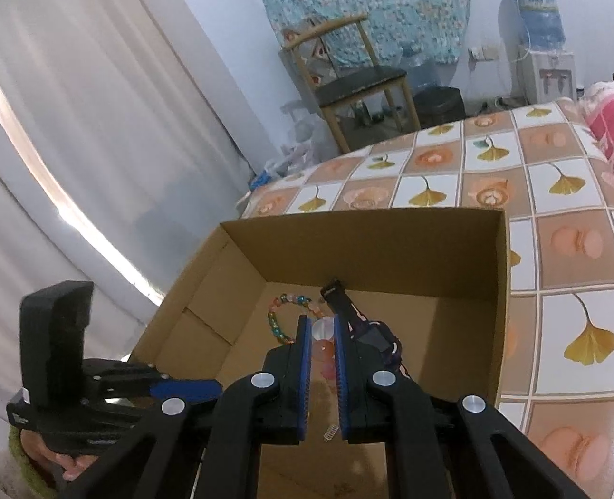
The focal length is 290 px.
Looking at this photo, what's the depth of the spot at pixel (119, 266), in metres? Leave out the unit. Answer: 1.153
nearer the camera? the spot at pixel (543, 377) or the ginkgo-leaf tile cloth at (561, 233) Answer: spot at pixel (543, 377)
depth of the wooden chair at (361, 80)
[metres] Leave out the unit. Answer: 1.117
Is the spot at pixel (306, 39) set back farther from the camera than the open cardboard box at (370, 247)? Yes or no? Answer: yes
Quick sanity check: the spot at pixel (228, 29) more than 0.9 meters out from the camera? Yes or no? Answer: yes
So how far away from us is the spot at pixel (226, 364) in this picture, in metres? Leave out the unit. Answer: 0.329
